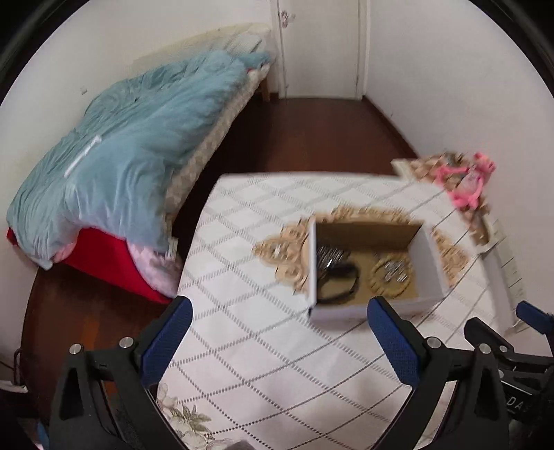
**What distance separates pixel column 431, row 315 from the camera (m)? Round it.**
Roughly 0.25 m.

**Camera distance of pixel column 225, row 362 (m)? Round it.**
Close to 0.24 m.

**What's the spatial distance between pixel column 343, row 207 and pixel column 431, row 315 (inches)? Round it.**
roughly 10 in

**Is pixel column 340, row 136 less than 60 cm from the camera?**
No

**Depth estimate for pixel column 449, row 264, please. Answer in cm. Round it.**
Estimated at 29 cm.

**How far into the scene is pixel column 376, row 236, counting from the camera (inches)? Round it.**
About 12 in from the camera.

